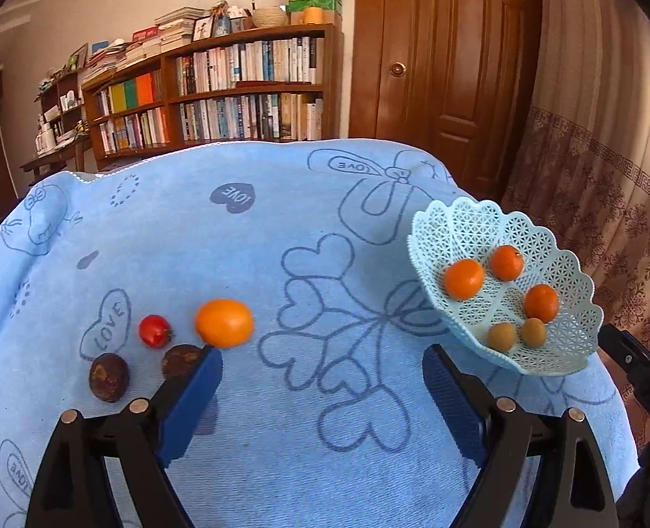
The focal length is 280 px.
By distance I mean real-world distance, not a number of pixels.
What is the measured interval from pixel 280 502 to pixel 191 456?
63mm

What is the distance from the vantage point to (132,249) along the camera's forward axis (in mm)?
263

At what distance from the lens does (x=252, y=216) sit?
0.316m

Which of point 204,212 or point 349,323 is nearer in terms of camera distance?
point 349,323

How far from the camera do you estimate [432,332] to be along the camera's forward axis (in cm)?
21.3

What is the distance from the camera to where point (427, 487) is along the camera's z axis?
121 mm

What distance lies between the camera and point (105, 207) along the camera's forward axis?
1.085 ft

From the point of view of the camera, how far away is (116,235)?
0.282m

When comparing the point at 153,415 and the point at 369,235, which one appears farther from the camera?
the point at 369,235

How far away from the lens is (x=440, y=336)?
0.687 feet

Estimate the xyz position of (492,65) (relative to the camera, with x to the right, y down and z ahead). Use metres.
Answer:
(0.744, -0.889, 0.824)

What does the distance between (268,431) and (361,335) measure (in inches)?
3.91

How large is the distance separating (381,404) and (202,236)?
0.802ft

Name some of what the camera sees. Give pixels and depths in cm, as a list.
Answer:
- loose orange (224, 323): 18.0 cm
- blue cloth (278, 452): 14.0 cm

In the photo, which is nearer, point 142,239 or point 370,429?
point 370,429

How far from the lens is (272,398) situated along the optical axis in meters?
0.168

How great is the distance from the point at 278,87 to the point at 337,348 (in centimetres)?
110.8

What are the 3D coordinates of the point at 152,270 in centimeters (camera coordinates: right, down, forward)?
(-17.3, 0.5, 24.2)
